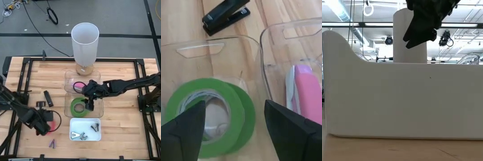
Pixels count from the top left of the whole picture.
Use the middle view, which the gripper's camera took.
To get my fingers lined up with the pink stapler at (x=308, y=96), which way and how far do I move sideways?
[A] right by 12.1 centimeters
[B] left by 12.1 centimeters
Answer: [A]
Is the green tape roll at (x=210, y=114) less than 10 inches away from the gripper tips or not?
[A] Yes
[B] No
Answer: [A]
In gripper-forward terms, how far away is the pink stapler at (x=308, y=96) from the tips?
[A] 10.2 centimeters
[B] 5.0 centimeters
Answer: [A]
